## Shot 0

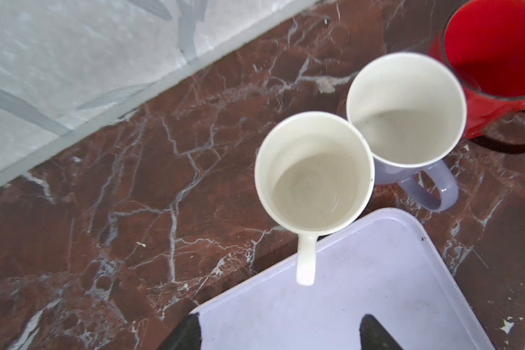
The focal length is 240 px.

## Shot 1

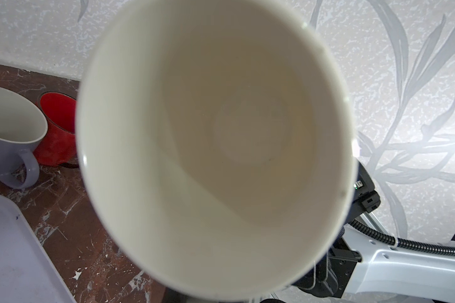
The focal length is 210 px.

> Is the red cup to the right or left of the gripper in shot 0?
right
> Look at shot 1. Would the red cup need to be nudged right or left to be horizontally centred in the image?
right
